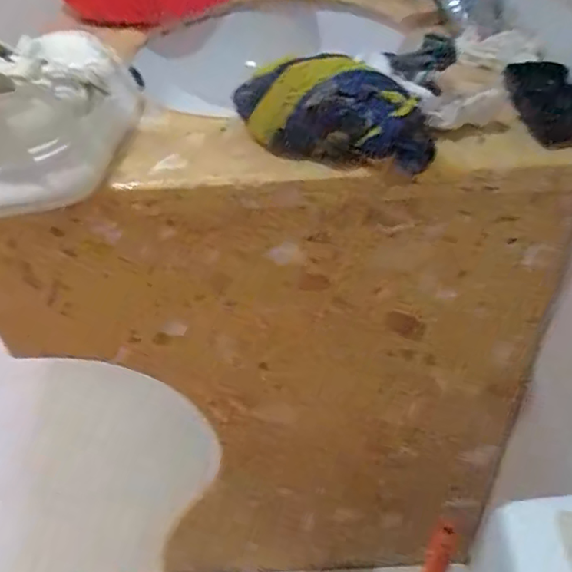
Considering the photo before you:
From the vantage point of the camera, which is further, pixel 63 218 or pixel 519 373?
pixel 519 373

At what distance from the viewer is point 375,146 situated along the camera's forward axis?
0.41 m

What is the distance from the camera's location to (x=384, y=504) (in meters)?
0.81

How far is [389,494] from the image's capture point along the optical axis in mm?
792

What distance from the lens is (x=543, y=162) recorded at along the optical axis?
42.9cm

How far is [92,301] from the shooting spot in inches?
21.95

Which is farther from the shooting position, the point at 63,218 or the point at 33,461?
the point at 33,461

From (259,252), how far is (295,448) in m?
0.31

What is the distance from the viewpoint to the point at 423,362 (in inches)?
24.50

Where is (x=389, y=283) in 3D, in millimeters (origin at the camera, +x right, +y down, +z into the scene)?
(99, -2, 544)

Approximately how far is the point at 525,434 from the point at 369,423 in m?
0.18

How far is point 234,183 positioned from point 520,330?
0.34 metres

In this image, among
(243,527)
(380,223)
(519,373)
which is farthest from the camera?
(243,527)

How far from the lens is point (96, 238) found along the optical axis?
0.50m

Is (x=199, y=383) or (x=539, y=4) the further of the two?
(x=539, y=4)

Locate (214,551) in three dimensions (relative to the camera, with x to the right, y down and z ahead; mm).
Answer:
(-110, 411, 886)

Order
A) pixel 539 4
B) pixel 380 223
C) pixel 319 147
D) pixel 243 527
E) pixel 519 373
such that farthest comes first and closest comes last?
1. pixel 243 527
2. pixel 539 4
3. pixel 519 373
4. pixel 380 223
5. pixel 319 147

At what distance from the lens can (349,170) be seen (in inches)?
16.81

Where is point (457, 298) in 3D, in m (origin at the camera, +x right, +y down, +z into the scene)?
(0.169, 0.012, 0.558)

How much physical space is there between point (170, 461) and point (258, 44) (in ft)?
2.09

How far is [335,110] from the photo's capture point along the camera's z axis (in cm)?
40.2

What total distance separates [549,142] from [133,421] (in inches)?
28.57

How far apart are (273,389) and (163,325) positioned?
0.14m
